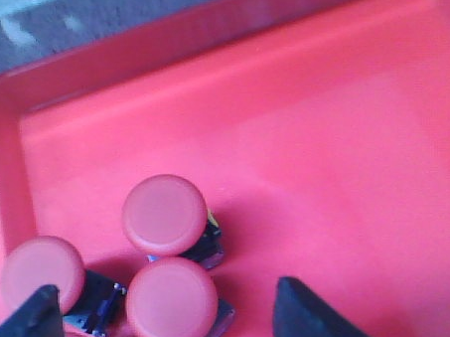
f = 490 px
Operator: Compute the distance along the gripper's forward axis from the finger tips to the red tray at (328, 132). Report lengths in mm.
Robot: The forward distance from the fingertips along the gripper's pointing direction to the red tray at (328, 132) is 192 millimeters.
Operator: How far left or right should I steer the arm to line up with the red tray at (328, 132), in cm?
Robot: Laterally, the red tray at (328, 132) lies away from the gripper tips by 9.5 centimeters right.
